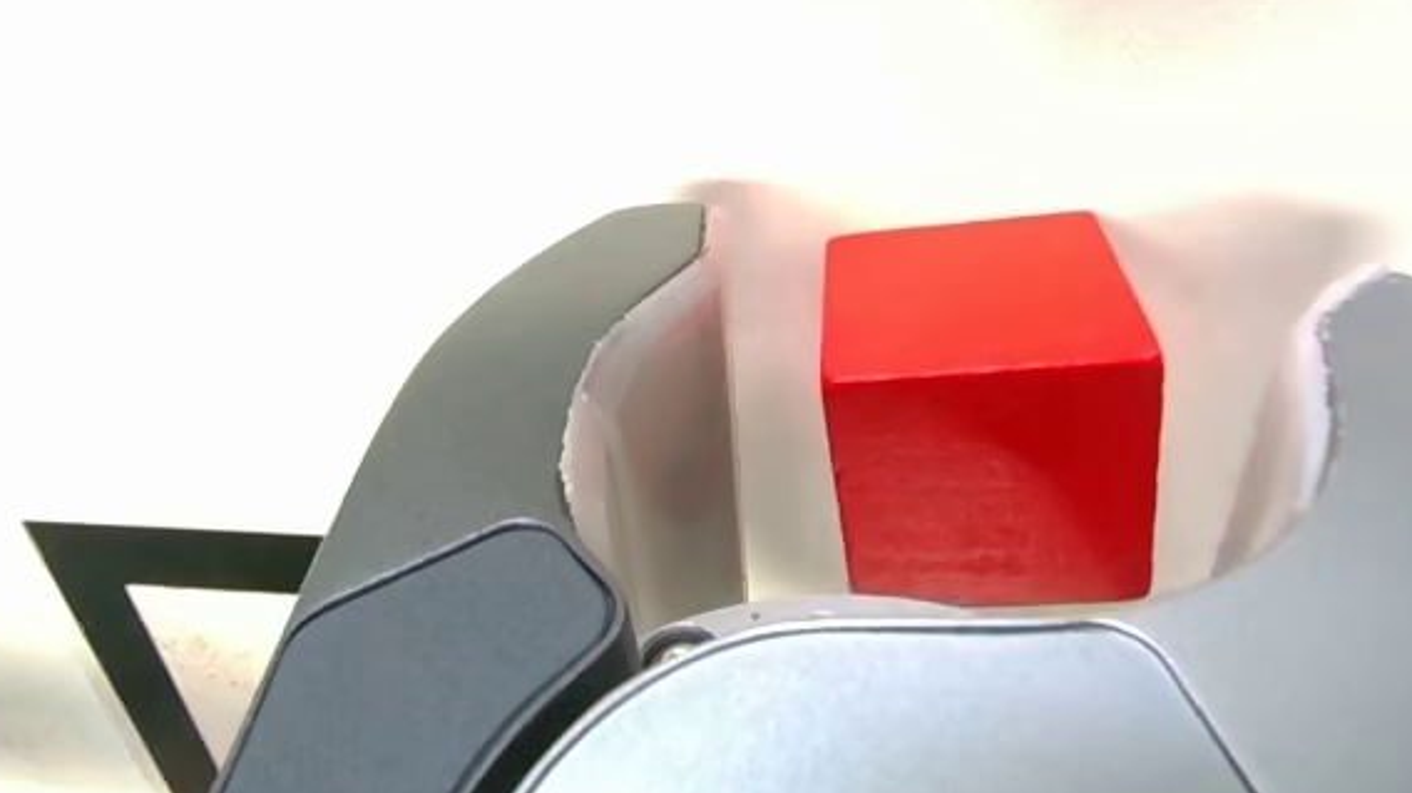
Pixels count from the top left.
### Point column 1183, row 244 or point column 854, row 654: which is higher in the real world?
Point column 854, row 654

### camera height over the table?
About 13.8 cm

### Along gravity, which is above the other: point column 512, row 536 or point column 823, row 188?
Point column 512, row 536

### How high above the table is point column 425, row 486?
About 8.1 cm

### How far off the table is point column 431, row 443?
About 7.6 cm

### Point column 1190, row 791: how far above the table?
About 10.5 cm

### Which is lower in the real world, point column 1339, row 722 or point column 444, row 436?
Point column 444, row 436

